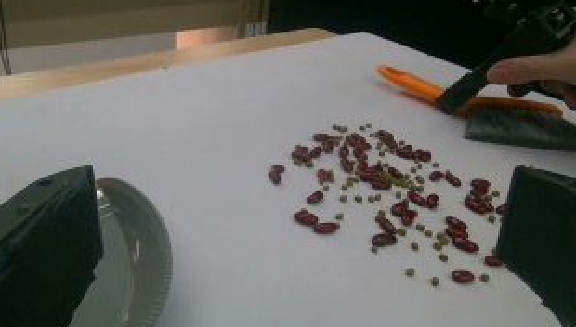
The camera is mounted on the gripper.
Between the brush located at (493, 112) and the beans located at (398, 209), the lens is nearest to the beans.
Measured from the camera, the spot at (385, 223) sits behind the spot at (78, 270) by 0.202 m.
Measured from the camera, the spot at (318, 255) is 0.247 m away.
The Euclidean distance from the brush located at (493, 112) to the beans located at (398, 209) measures 0.231 m.
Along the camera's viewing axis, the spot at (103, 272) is 0.203 m out.
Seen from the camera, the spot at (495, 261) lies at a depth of 0.264 m.
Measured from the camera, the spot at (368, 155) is 0.360 m away.
